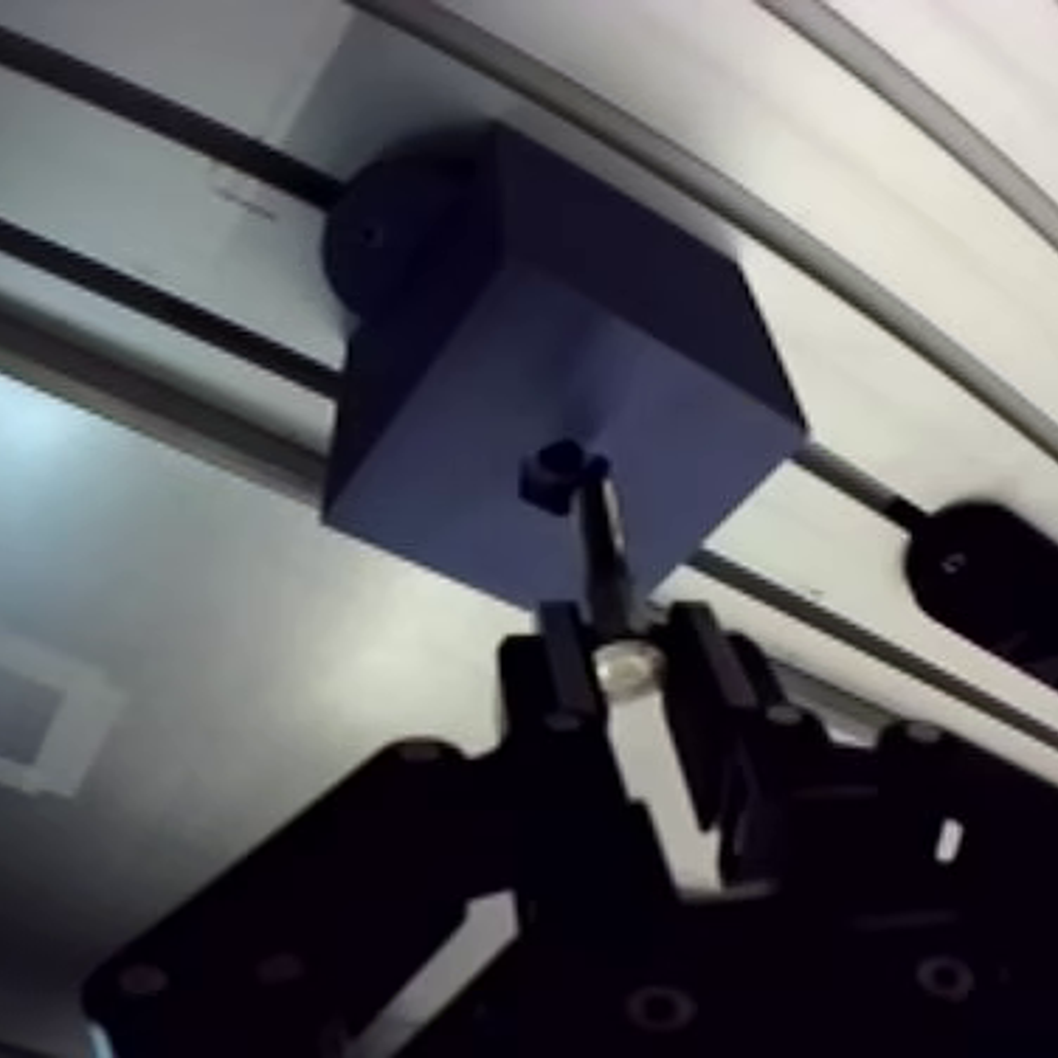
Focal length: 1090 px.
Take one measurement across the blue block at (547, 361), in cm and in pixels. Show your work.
Physical size ≈ 9.6 cm
Edge pixels: (428, 566), (638, 206)
Size in the image = √((638 − 428)² + (566 − 206)²) = 417 px
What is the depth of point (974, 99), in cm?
22.5
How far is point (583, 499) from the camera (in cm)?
20.1
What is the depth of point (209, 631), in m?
0.34
